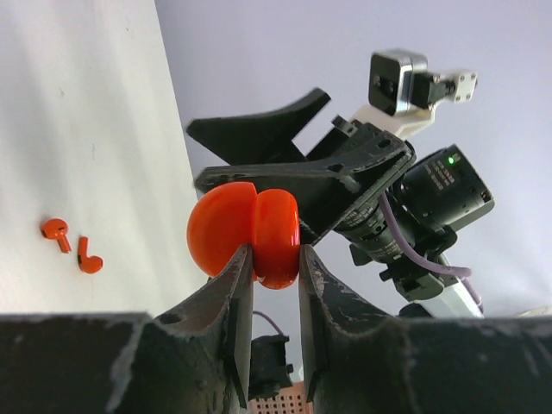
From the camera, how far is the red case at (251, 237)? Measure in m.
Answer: roughly 0.148 m
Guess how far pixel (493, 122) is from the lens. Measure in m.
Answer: roughly 0.770 m
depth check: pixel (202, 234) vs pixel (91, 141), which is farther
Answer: pixel (91, 141)
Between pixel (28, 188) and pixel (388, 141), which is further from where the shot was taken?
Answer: pixel (28, 188)
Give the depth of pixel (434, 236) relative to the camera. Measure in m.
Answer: roughly 0.307 m
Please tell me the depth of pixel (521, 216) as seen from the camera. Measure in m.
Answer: roughly 0.839 m
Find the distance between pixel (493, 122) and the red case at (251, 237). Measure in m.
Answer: roughly 0.827 m
